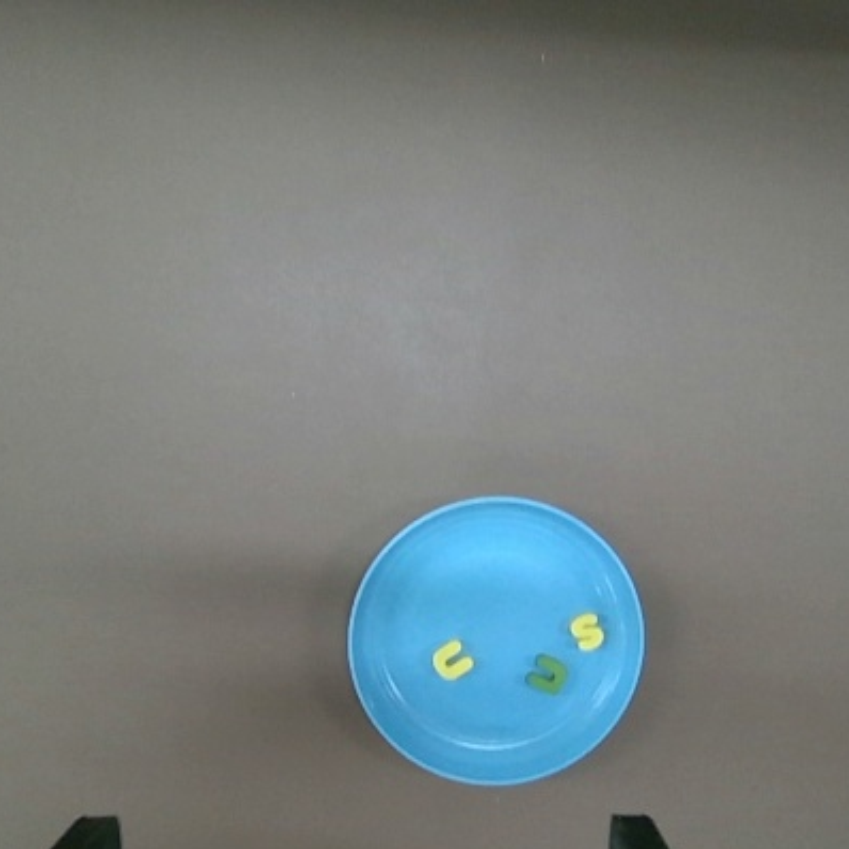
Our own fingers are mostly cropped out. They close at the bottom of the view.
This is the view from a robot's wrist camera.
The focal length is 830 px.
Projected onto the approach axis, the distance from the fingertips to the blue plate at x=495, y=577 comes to 40.2 centimetres.
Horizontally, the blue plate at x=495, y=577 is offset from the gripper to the right.
